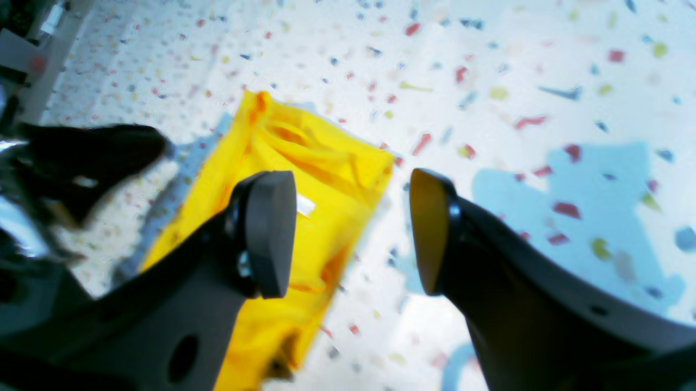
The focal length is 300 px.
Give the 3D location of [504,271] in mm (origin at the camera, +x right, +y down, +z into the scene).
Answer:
(35, 17, 66)

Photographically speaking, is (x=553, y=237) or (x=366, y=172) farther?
(x=366, y=172)

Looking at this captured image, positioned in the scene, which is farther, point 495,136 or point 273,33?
point 273,33

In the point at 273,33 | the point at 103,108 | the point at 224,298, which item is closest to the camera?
the point at 224,298

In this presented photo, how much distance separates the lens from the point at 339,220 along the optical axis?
0.784 feet

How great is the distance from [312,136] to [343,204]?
7.3 centimetres

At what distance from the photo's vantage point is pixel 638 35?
0.586 ft

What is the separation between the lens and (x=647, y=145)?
168 mm

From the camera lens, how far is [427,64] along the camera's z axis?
236 mm

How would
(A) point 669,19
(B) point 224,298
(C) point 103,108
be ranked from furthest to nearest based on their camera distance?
(C) point 103,108
(A) point 669,19
(B) point 224,298

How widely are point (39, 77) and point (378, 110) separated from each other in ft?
2.88

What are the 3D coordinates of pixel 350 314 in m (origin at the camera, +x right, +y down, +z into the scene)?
(0.001, 0.090, 0.226)

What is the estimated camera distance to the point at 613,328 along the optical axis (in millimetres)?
46

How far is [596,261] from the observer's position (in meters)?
0.17

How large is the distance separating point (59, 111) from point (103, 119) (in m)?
0.20

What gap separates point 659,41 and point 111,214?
1.883ft

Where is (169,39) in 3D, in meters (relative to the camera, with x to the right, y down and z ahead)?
(-0.259, -0.226, 0.427)

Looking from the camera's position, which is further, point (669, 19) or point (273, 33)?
point (273, 33)

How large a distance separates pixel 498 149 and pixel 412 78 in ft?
0.29

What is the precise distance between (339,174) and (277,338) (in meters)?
0.14

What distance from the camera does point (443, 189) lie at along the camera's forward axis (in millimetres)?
85

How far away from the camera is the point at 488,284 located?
0.236 feet

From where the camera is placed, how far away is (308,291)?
0.763 feet
